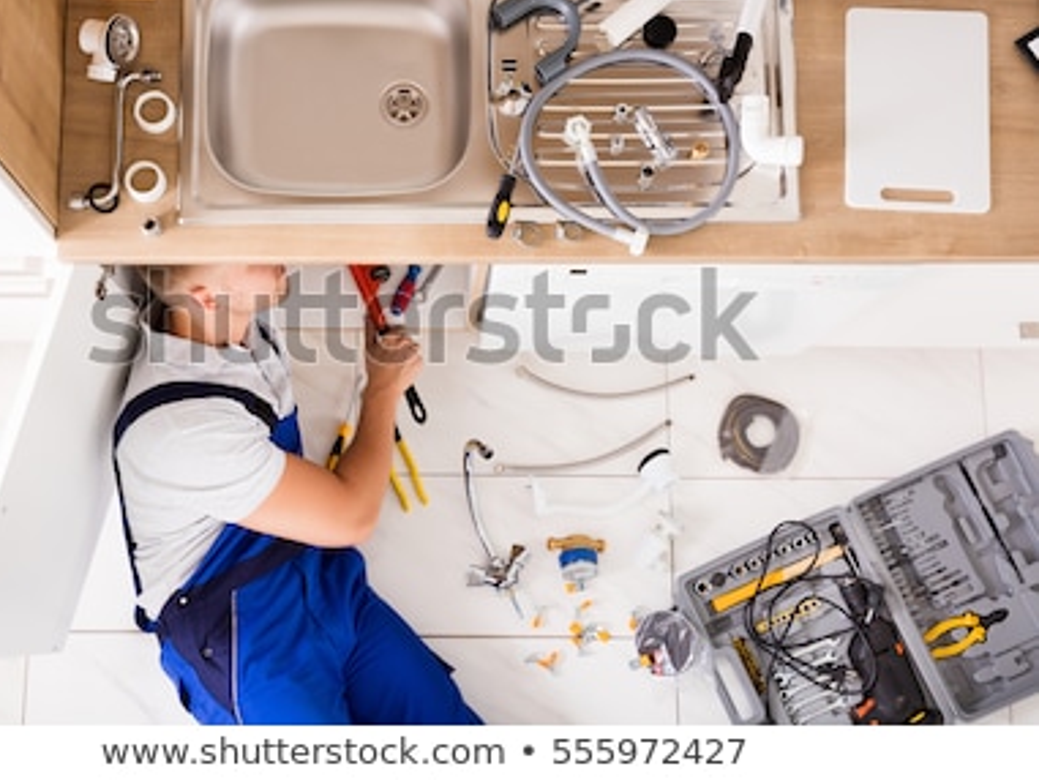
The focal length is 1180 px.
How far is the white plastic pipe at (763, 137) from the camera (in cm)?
157.9
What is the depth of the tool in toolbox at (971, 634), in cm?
227.5
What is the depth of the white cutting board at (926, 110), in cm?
170.7
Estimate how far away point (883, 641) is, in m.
2.283
